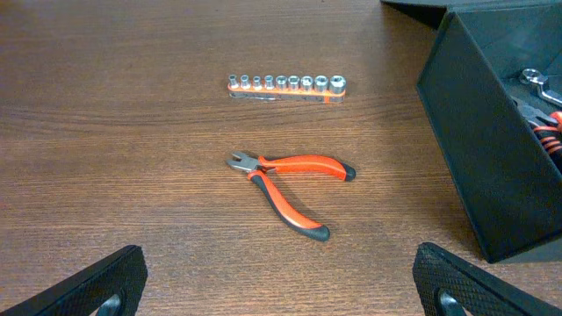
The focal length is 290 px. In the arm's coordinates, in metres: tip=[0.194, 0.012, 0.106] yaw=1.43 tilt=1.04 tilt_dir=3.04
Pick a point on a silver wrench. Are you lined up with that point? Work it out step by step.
Silver wrench: at (531, 77)
Going straight down, the gripper lands at: (291, 303)
Error right in the image ≈ 0.236 m
Error up in the image ≈ 0.194 m
Image right, in the arm's axes = (cos(yaw), sin(yaw)) = (cos(1.43), sin(1.43)) = (0.140, 0.990)
Image up, in the arm's axes = (-sin(yaw), cos(yaw)) = (-0.990, 0.140)
Move = error right × image right + error up × image up = 0.236 × (0.140, 0.990) + 0.194 × (-0.990, 0.140) = (-0.159, 0.261) m
Goal = tip + move = (0.194, 0.012) + (-0.159, 0.261) = (0.035, 0.273) m
Length of the move = √((-0.159)² + 0.261²) = 0.306 m
Lined up (within 0.02 m)? 0.306 ≥ 0.02, so no
